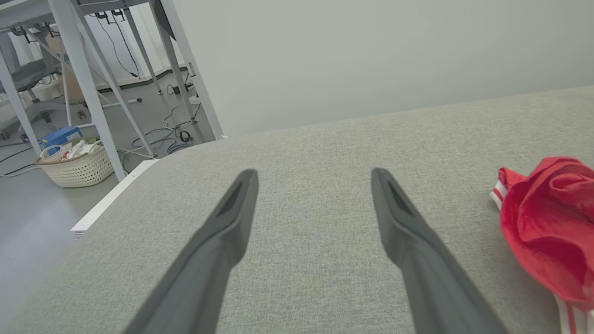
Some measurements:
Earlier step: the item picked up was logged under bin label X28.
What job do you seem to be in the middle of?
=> Probably handling or folding a cloth item
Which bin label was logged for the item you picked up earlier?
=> X28
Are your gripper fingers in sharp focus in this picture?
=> No, they look blurry.
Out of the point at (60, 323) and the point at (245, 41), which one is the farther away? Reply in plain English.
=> It would be the point at (245, 41).
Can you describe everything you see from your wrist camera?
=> My two dark gripper fingers are open above a grey, fabric-textured surface, with a crumpled red cloth with white stripes at the right edge. A plain pale wall or panel stands behind the surface. On the left, there are metal frame legs, cables and a cream basket of items on the floor.
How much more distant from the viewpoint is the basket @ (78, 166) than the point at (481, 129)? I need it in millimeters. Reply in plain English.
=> It's 895 millimeters deeper.
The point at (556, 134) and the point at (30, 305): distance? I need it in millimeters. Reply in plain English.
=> 610 millimeters
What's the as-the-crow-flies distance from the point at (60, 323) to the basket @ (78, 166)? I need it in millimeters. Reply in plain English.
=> Estimated: 1248 millimeters.
